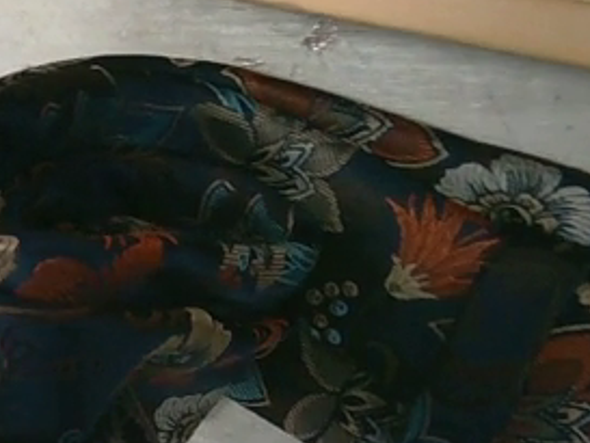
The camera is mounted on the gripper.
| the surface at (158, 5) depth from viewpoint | 0.18 meters. |
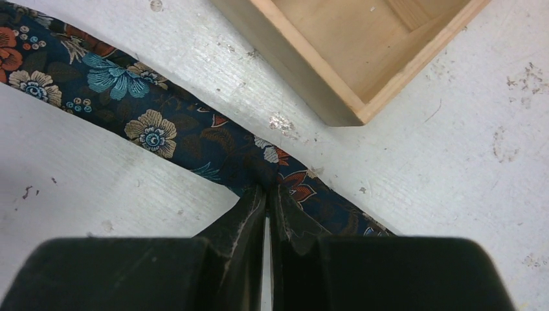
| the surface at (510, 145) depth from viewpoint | 0.19 meters. |
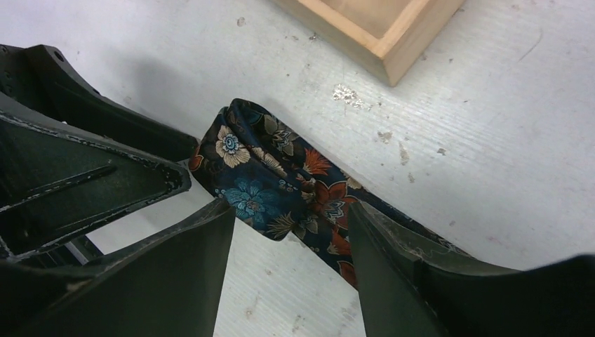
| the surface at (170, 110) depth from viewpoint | 0.25 meters. |
